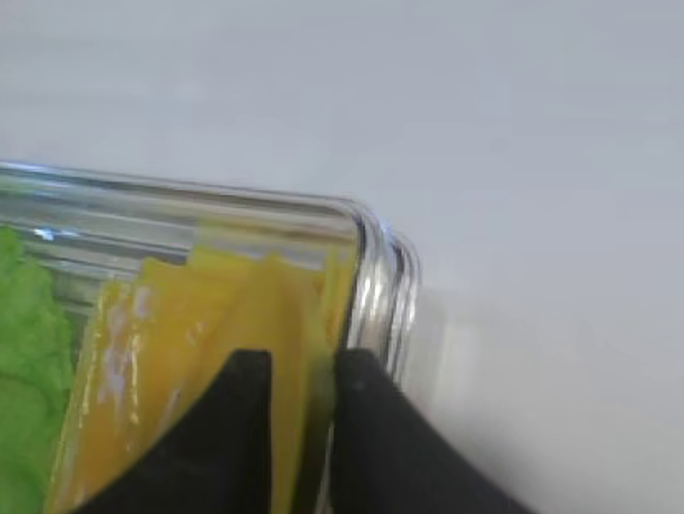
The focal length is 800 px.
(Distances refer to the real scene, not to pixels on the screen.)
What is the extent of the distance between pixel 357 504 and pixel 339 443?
0.016m

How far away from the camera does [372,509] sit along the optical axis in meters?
0.075

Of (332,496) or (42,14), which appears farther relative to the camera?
(42,14)

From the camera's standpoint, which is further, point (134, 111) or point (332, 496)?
point (134, 111)

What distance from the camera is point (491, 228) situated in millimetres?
209

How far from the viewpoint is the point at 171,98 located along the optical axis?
0.836 feet

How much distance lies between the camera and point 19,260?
22.0 cm

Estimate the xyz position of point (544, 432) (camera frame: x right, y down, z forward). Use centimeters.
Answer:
(4.7, 4.1, 19.4)

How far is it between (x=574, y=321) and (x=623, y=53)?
69 millimetres

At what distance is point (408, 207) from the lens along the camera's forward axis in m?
0.218

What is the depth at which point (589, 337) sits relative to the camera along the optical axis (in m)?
0.195

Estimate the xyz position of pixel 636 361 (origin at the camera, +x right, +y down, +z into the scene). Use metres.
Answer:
(0.068, 0.024, 0.190)

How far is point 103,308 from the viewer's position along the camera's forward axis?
0.674 feet

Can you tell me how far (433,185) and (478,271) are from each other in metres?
0.027

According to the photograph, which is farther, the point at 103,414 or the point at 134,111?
the point at 134,111

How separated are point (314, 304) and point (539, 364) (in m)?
0.073

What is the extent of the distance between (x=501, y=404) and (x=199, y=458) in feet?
0.419

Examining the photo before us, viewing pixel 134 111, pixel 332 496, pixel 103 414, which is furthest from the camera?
pixel 134 111

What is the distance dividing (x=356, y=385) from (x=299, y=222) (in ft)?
0.250

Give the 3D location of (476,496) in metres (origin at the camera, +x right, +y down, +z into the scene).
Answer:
(0.013, 0.023, 0.077)

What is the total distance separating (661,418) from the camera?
18.6cm

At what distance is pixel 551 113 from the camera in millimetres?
210

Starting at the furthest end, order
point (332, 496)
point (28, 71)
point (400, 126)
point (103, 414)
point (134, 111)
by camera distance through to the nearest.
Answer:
point (28, 71) > point (134, 111) > point (400, 126) > point (103, 414) > point (332, 496)
